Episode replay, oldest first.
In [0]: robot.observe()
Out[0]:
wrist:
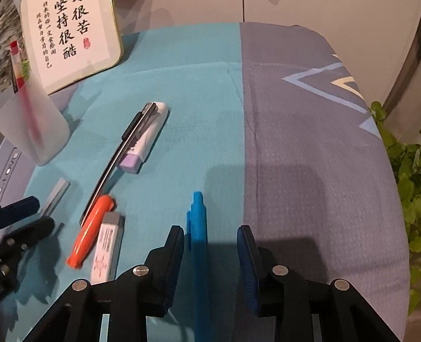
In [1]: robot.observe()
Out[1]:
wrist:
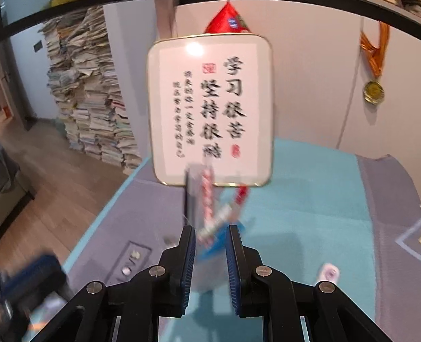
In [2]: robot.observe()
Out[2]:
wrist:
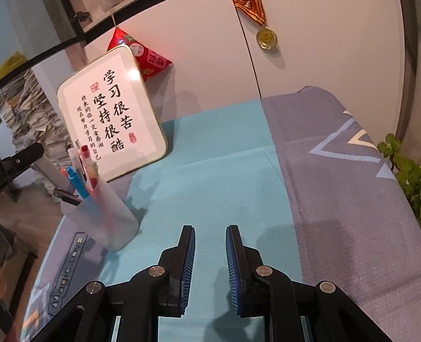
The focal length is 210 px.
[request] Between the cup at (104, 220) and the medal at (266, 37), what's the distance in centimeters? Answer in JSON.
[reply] {"value_cm": 54.9}
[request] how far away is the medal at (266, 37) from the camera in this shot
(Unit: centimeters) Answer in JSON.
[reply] {"value_cm": 45.9}
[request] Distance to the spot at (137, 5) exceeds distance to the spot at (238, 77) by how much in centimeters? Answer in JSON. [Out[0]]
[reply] {"value_cm": 21.1}
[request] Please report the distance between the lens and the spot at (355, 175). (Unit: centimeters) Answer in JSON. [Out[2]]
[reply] {"value_cm": 21.7}
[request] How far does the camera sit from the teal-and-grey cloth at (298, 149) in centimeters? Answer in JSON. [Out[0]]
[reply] {"value_cm": 16.7}
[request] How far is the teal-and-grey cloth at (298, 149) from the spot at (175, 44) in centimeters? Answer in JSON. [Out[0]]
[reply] {"value_cm": 25.9}
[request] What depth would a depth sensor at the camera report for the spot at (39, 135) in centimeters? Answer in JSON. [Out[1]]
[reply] {"value_cm": 181.1}
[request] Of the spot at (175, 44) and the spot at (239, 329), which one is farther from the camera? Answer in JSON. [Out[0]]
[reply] {"value": "spot at (175, 44)"}
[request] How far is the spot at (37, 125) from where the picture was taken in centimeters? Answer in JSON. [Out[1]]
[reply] {"value_cm": 205.8}
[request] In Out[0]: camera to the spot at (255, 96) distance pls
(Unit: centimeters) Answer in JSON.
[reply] {"value_cm": 20.5}
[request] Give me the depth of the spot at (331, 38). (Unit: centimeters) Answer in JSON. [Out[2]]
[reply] {"value_cm": 42.4}
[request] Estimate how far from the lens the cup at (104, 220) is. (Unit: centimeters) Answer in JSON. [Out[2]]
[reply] {"value_cm": 22.4}
